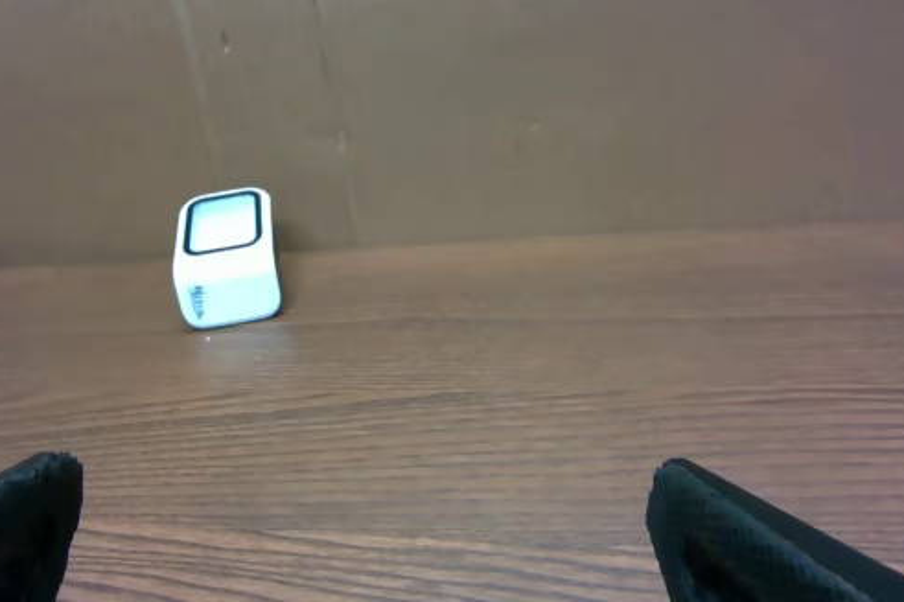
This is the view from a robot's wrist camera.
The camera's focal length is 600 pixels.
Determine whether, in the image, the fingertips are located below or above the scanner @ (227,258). The fingertips appear below the scanner @ (227,258) in the image.
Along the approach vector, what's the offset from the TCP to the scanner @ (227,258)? That'd be 15.4 inches.
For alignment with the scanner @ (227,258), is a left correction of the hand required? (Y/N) Y
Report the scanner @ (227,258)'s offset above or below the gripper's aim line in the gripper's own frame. The gripper should go 5.2 inches down.
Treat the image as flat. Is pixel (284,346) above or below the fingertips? Pixel (284,346) appears above the fingertips in the image.
